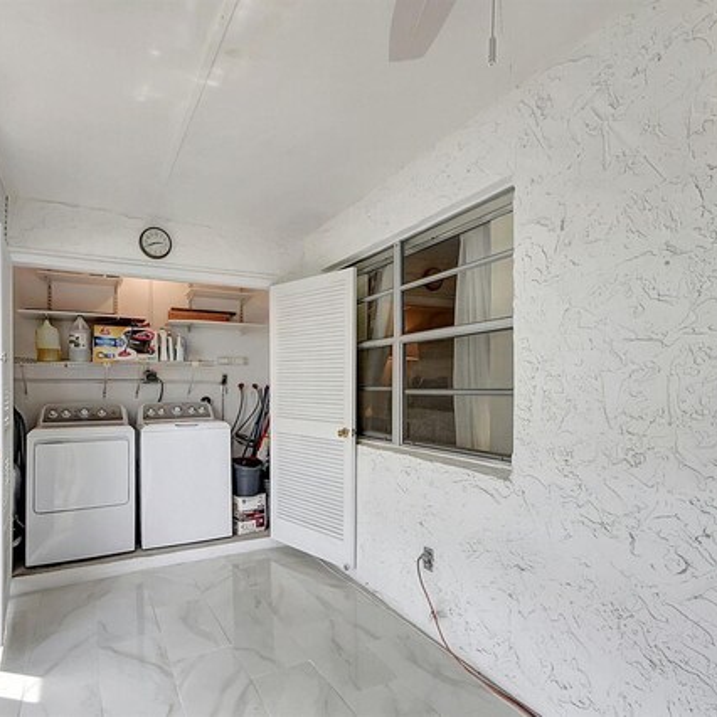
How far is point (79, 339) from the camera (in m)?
3.584
